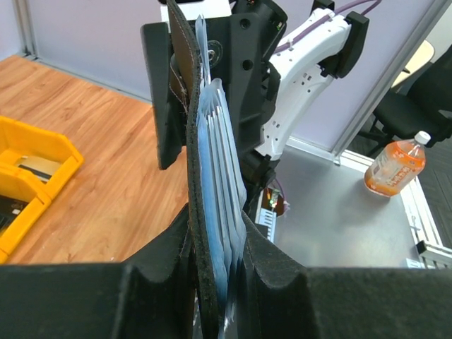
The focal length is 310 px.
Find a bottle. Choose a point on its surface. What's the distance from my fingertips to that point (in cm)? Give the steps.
Where the fingertips would meet: at (218, 210), depth ≈ 14.9 cm
Bottle: at (398, 164), depth ≈ 79.2 cm
Ahead = object depth − fingertip depth = 79.2 − 14.9 = 64.3 cm
Right of the fingertips ≈ 46.8 cm
Down from the fingertips ≈ -4.1 cm
Total distance = √(ahead² + right² + down²) = √(64.3² + 46.8² + (-4.1)²) = 79.6 cm
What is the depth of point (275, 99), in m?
0.405
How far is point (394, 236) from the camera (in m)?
0.776
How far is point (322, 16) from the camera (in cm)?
46.0
